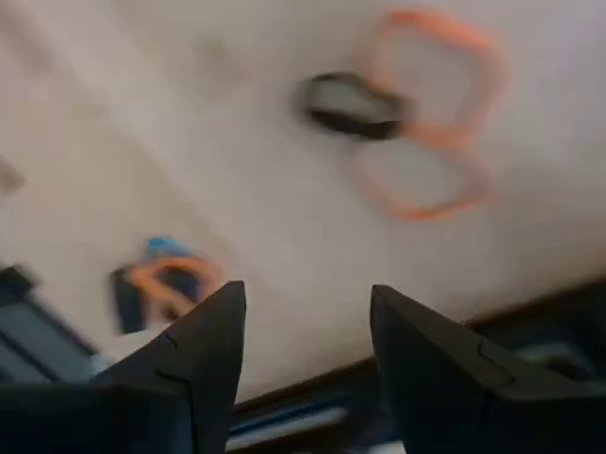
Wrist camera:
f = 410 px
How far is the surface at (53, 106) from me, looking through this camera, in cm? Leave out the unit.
23.2
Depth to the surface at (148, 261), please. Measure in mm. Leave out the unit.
284
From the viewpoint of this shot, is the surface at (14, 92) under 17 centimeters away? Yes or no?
No.
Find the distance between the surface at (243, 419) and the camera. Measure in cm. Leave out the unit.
34.4
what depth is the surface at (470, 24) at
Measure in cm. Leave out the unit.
18.5
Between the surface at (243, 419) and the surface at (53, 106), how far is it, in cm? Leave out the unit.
27.9
